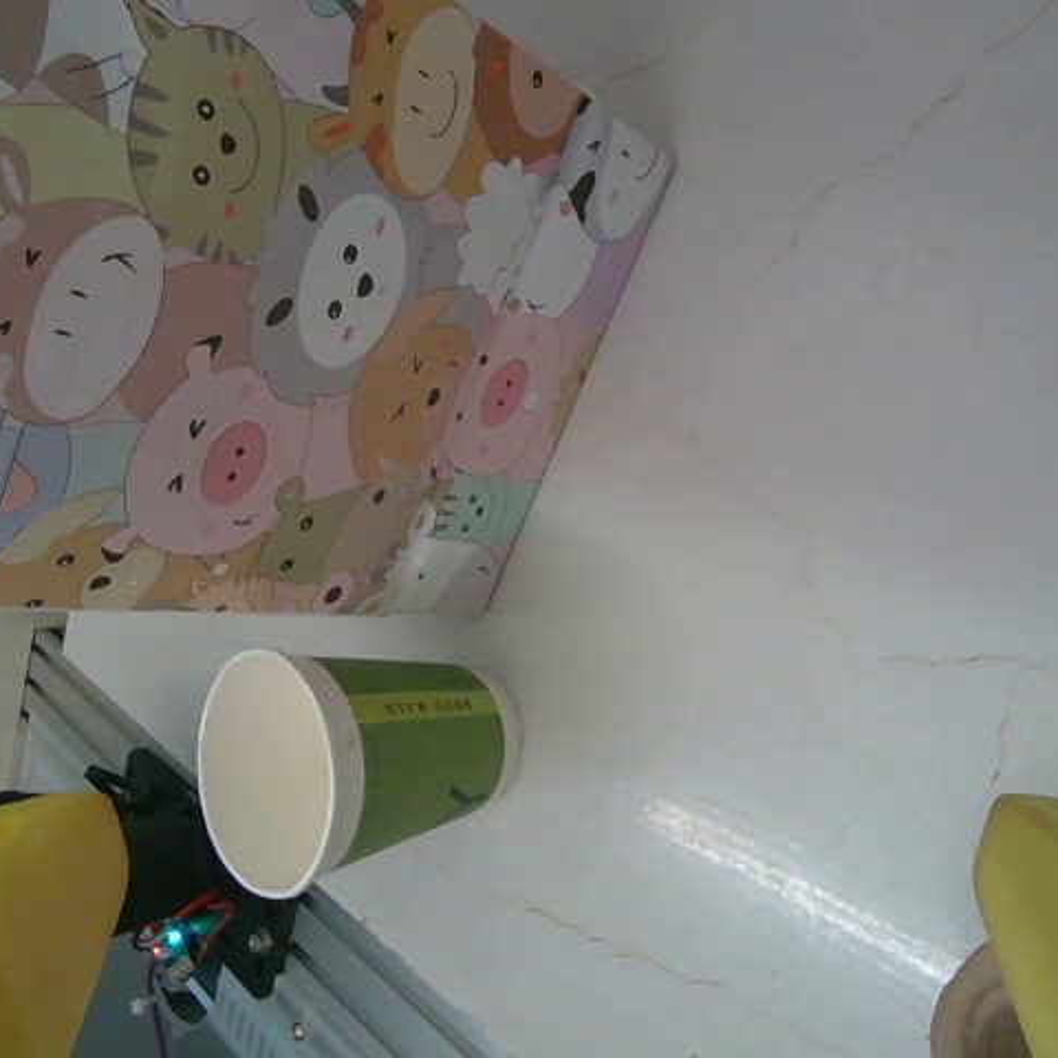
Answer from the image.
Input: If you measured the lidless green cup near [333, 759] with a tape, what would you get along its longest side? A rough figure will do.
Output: 12 cm
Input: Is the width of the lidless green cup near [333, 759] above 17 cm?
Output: no
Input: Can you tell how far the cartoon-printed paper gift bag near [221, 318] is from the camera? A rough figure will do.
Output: 23 cm
